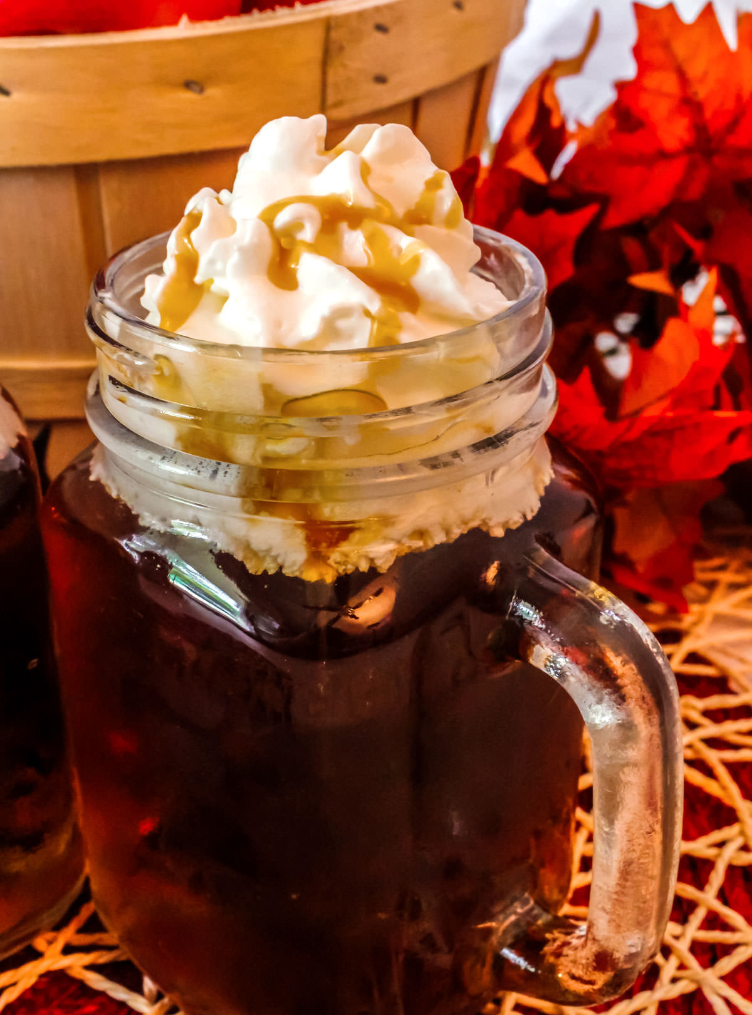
(1) Give me the range from the camera to the mug handle @ (622, 787).
Solution: Estimated at 0.237m.
(2) Determine the physical width of the whipped cream @ (325, 363).
Solution: I'd say 0.069m.
(3) Depth reading at the glass rim @ (306, 356)?
Solution: It's roughly 0.222m from the lens.
(4) what depth is the whipped cream swirl @ (325, 245) at
Solution: Its depth is about 0.238m.
(5) What's the biggest dimension of the glass rim @ (306, 356)?
Solution: close to 0.070m
